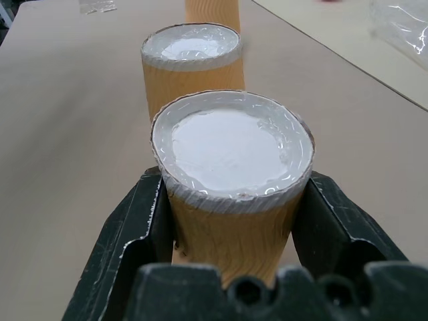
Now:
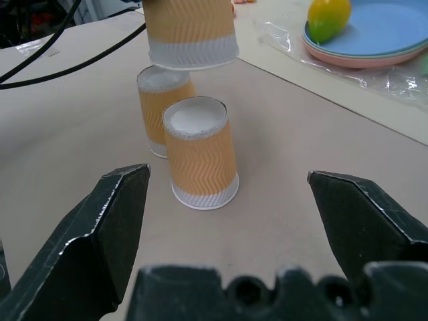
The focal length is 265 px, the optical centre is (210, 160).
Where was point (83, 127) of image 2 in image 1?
[97, 103]
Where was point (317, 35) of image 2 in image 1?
out of view
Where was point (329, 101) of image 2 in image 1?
out of view
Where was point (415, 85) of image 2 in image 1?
out of view
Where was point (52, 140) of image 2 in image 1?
[55, 111]
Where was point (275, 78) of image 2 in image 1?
[386, 90]
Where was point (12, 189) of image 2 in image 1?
out of view
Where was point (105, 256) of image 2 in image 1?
on the gripper
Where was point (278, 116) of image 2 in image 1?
[381, 154]
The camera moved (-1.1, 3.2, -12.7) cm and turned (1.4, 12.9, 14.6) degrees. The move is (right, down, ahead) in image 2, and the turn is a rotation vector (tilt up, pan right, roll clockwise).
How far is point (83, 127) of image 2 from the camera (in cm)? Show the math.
Match in image 1: (97, 103)
Lens distortion: small
With the camera's turn undone = (97, 103) rotated by (-1.4, -12.9, -14.6) degrees = (7, 145)
Shift in x = 7 - 83 = -76 px
Pixels from centre = 7 - 210 = -203 px
Depth = (focal length * move right - pixels from centre * move ahead) / shift = (265 * (-1.1) - (-203) * (-12.7)) / (-76) = (-291.5 - 2578.1) / (-76) = -2869.6 / (-76) = 37.8 cm
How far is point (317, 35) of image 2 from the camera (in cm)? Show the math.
Match in image 1: out of view, so can't triangulate
Estimated depth ~ 43.8 cm
